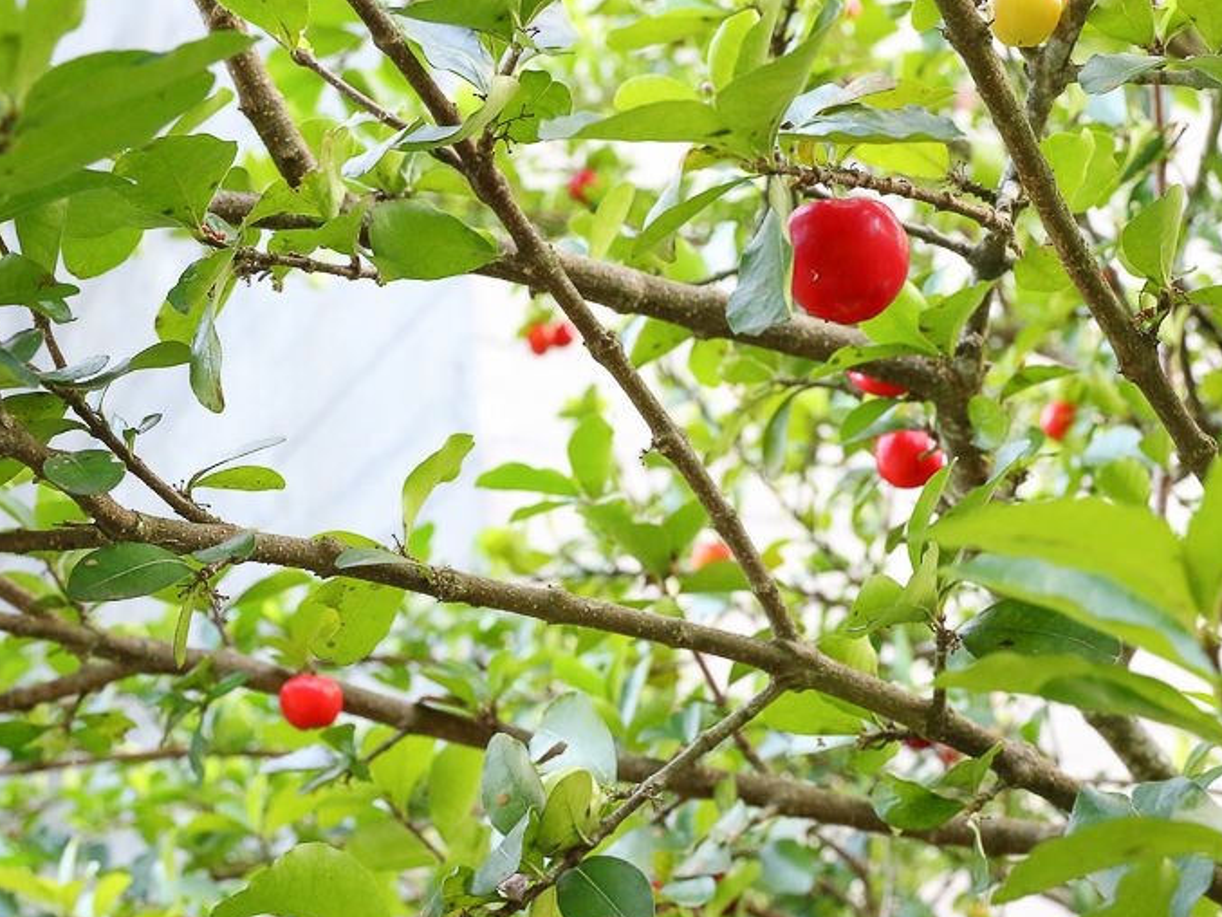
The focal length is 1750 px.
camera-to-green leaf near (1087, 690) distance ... 232 millimetres
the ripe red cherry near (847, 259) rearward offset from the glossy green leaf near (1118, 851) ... 140 millimetres
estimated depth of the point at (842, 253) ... 370 millimetres
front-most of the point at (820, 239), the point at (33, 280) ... the point at (33, 280)
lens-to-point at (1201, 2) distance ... 345 millimetres
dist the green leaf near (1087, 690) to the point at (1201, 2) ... 174 millimetres
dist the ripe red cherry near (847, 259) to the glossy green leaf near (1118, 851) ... 172 millimetres
